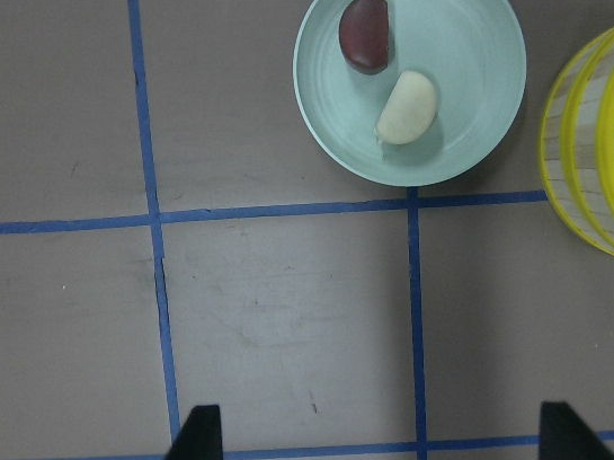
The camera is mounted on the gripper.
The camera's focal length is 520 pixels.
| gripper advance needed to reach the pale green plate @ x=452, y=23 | 12.7 in |
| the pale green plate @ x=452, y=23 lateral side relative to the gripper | Right |
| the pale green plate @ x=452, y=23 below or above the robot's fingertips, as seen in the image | Above |
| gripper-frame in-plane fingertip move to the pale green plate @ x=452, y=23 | Right 3.5 in; up 8.1 in |
